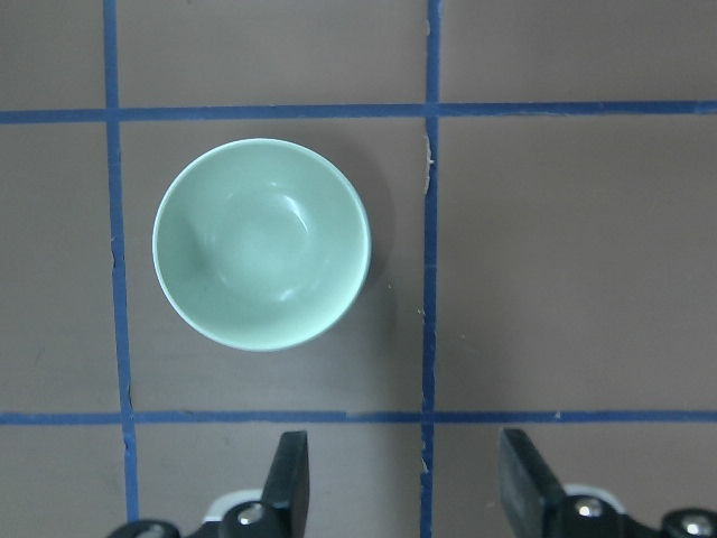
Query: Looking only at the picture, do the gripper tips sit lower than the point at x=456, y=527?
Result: No.
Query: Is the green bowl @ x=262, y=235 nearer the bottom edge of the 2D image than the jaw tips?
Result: No.
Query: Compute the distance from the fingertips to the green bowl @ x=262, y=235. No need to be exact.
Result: About 0.27 m straight-line.
